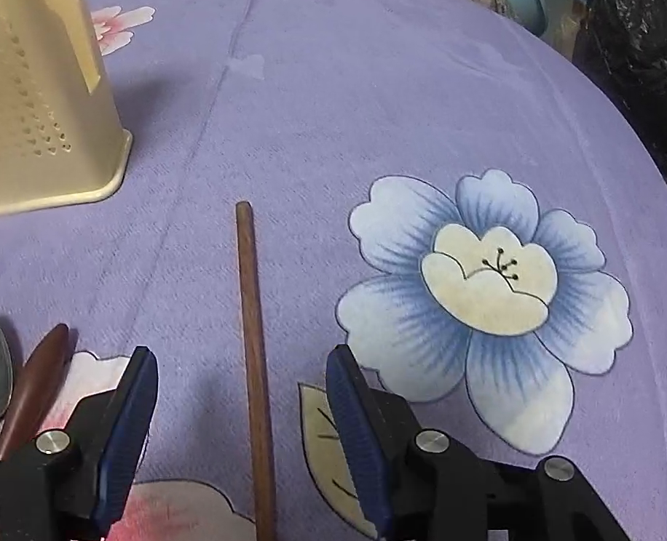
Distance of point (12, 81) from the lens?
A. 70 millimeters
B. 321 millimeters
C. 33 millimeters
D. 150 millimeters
D. 150 millimeters

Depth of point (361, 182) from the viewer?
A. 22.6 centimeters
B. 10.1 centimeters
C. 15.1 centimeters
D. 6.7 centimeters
A. 22.6 centimeters

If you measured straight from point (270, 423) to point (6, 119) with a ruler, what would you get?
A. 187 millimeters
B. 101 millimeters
A. 187 millimeters

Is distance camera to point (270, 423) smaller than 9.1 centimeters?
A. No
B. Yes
A. No

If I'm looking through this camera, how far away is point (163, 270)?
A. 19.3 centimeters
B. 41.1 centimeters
A. 19.3 centimeters

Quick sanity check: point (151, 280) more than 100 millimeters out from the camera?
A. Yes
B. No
A. Yes

